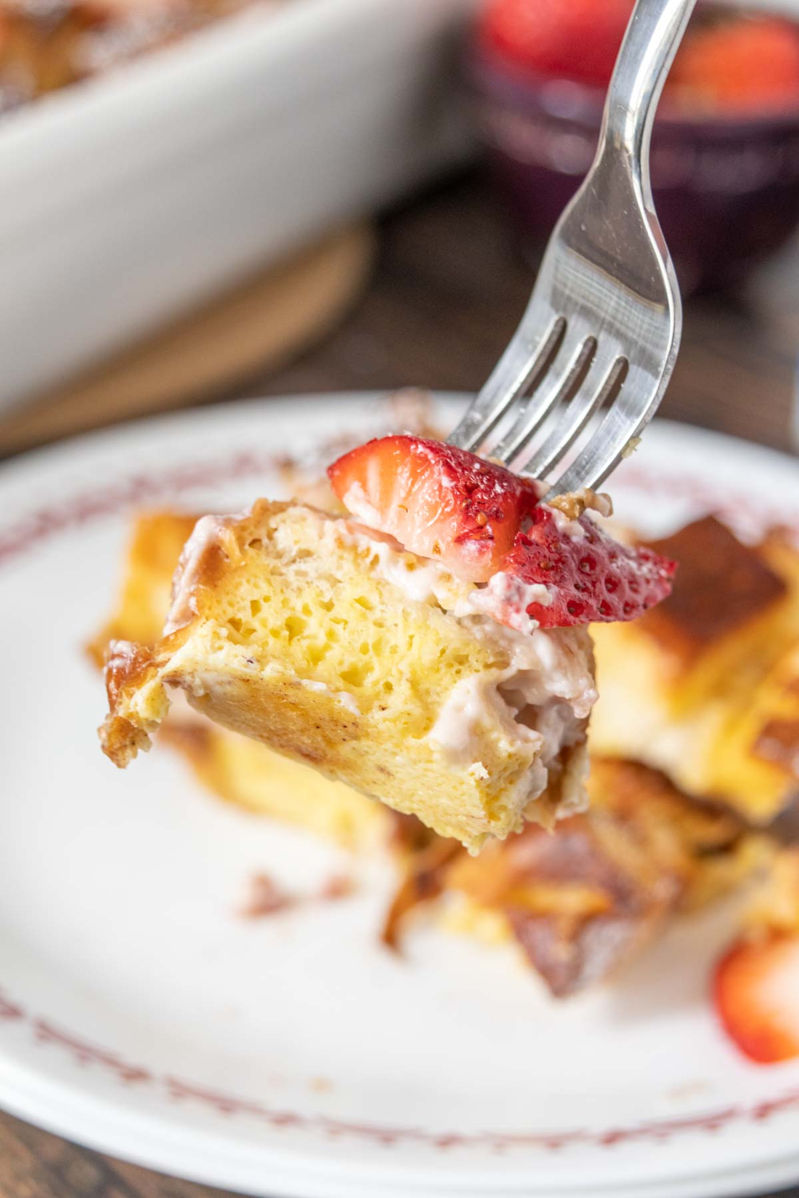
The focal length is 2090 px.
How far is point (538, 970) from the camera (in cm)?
30.2
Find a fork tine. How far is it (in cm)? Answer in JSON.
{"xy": [512, 375], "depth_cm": 26.5}
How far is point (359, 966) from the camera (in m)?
0.310
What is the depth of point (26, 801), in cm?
33.5
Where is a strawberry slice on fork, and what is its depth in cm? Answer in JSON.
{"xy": [499, 531], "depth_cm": 23.1}
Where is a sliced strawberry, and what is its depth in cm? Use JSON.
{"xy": [435, 500], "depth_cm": 23.2}
